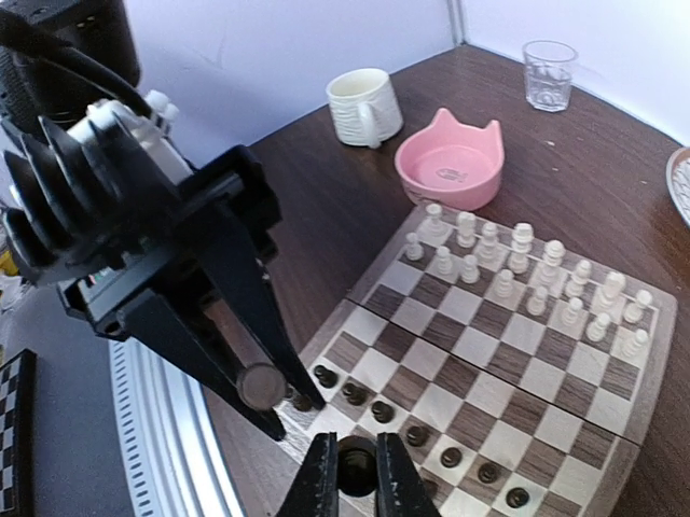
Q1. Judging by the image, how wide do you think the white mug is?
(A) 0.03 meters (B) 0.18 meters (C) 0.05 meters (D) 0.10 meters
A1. (D)

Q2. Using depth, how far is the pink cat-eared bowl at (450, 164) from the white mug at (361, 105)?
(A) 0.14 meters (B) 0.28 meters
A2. (A)

